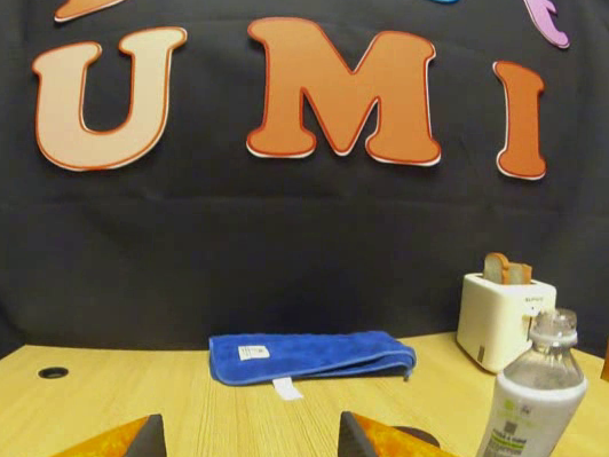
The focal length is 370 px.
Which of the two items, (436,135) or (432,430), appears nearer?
(432,430)

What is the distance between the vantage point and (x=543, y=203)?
0.69 meters

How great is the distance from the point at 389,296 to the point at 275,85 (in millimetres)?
485

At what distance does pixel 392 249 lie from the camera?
25.87 inches

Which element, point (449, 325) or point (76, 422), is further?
point (449, 325)

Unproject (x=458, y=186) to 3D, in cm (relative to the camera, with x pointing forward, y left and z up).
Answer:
(65.5, -29.6, 9.7)

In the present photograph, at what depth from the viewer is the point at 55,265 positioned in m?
0.57

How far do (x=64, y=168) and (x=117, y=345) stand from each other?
0.41m

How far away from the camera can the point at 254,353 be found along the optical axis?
23.77 inches

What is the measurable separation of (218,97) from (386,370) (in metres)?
0.61

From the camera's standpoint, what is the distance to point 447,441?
0.34 meters

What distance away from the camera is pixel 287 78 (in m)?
0.61

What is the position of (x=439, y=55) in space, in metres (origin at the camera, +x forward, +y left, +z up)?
(0.639, -0.286, 0.404)

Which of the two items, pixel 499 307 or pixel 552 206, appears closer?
pixel 499 307

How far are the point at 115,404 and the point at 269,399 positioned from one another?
0.23 metres

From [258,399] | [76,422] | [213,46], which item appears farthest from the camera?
[213,46]

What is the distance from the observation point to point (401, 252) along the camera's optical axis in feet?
2.17

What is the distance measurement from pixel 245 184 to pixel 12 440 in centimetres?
56.9

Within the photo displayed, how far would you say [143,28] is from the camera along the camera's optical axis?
21.93 inches

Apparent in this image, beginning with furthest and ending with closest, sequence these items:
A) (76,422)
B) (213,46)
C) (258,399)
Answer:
(213,46) → (258,399) → (76,422)

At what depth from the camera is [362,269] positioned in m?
0.66

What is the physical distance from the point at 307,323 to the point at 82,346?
18.19 inches

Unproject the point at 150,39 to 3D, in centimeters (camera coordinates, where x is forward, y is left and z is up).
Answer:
(56.1, 26.8, 41.5)
